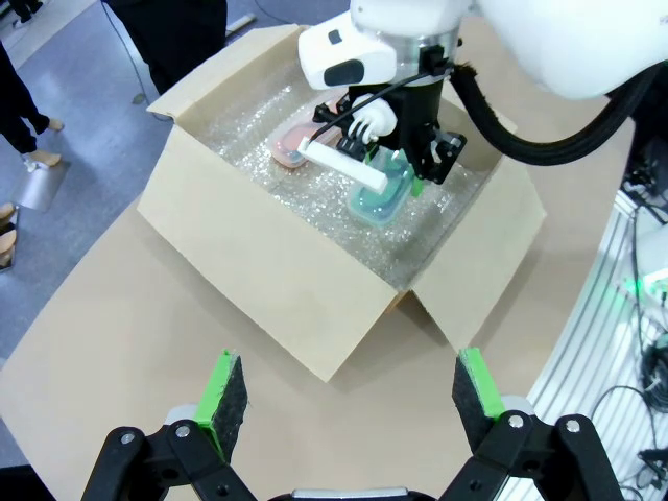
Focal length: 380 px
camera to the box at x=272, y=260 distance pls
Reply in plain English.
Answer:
40.2 cm or so.
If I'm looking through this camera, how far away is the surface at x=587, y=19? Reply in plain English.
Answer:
I'd say 13.7 cm.
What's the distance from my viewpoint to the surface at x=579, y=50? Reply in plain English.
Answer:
It's about 15.5 cm away.
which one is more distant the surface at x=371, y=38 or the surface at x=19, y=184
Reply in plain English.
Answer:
Probably the surface at x=19, y=184.
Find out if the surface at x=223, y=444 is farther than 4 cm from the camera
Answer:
yep
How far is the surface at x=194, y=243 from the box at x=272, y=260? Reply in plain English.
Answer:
About 11.1 cm, straight-line.
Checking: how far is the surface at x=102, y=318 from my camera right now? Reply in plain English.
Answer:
Somewhere near 44.1 cm.
